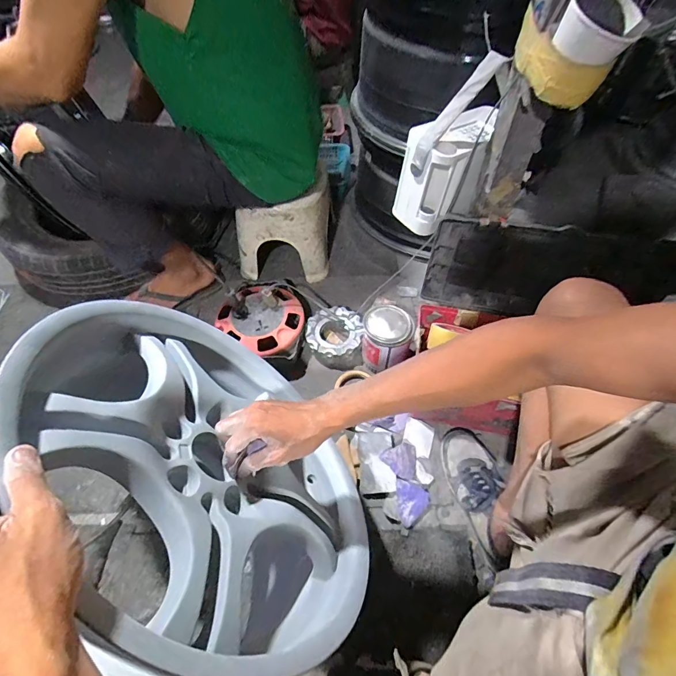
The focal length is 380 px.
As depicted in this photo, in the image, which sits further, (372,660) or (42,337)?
(372,660)

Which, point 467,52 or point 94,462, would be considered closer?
point 94,462

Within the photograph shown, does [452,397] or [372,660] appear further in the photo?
[372,660]

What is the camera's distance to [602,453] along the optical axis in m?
0.433

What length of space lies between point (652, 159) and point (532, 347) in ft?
3.270

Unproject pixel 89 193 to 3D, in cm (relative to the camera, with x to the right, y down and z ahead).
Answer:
(-42.7, -24.9, 65.7)

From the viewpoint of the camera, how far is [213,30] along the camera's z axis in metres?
0.584

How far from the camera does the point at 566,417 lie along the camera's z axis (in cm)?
49.4

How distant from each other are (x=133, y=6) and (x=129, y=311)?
0.462 meters

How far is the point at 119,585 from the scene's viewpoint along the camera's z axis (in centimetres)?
61.9

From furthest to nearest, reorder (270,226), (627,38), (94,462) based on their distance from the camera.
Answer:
(270,226) > (627,38) > (94,462)

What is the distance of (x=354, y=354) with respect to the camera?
0.872 meters

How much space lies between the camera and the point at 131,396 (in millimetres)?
504

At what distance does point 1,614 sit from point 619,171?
134.3 centimetres

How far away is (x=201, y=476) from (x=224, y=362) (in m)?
0.241

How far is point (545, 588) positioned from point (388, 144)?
0.846 m

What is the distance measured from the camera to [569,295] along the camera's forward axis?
0.503 meters

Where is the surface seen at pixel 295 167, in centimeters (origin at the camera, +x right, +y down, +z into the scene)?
(-8.5, -33.7, 75.7)

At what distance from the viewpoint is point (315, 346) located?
2.792ft

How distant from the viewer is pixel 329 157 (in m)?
1.217

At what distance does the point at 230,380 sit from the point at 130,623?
410 mm

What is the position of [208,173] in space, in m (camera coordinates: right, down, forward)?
(-0.241, -0.306, 0.708)

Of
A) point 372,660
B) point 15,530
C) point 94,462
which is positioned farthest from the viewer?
point 372,660
